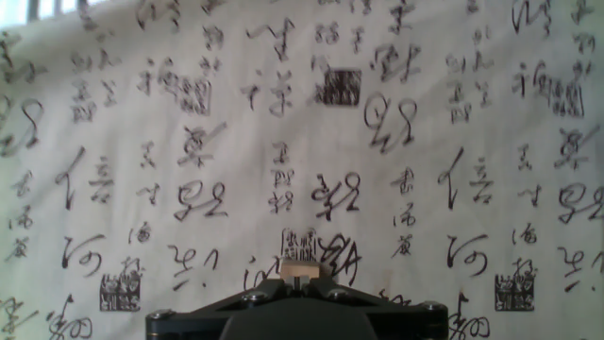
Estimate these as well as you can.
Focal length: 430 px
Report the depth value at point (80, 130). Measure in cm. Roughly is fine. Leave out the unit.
35
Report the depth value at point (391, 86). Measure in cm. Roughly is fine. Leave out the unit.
35
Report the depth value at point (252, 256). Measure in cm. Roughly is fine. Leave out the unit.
34
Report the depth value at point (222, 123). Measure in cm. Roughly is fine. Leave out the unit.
35
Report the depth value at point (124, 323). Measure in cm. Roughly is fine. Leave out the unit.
33
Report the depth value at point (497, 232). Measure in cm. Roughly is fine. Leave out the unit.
34
